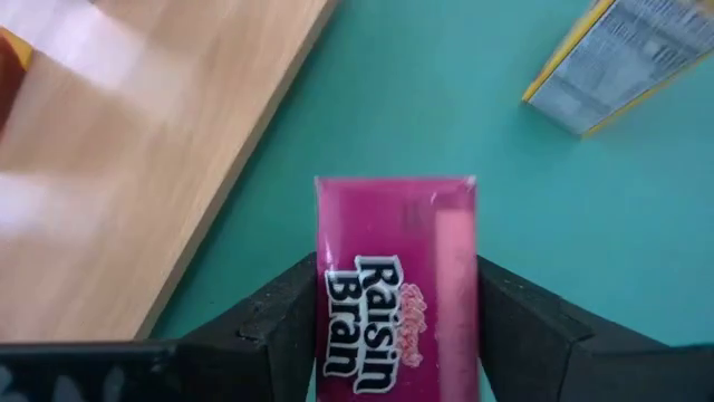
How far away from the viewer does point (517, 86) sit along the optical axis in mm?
222

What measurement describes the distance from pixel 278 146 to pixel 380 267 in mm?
160

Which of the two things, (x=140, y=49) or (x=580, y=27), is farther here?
(x=140, y=49)

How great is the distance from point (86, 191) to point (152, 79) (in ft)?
0.221

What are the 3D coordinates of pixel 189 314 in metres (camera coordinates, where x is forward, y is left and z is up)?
(0.212, 0.101, -0.065)

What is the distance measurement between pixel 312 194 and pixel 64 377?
0.607 feet

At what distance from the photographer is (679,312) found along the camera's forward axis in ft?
0.629

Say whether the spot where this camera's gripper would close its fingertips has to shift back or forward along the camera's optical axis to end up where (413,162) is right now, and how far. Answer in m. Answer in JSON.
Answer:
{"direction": "forward", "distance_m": 0.109}

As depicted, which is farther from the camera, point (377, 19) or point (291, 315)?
point (377, 19)

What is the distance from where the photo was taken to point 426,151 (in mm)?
219

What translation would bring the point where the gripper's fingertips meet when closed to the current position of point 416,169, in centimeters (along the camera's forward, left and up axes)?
(10.8, -2.4, 4.0)

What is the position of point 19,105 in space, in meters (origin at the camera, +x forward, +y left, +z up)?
(0.195, 0.185, 0.054)

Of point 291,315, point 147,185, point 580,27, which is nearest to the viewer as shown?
point 291,315

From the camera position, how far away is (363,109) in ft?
0.745

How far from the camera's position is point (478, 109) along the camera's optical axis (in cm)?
22.1

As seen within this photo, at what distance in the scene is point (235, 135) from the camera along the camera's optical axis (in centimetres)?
18.3

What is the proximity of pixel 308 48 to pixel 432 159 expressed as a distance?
9.5 centimetres

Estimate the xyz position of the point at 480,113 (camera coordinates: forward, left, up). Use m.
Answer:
(0.221, -0.074, 0.056)

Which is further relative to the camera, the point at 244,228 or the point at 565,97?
the point at 244,228

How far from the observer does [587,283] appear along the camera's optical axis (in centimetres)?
19.8

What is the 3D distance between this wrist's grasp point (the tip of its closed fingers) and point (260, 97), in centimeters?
12.3

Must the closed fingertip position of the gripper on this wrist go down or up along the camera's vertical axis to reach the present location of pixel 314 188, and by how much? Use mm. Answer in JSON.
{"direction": "up", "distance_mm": 29}

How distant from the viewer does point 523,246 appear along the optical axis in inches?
8.04

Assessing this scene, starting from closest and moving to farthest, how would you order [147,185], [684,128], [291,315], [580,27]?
[291,315], [580,27], [147,185], [684,128]

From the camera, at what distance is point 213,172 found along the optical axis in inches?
7.12

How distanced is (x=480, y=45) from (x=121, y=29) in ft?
0.695

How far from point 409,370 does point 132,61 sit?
0.692ft
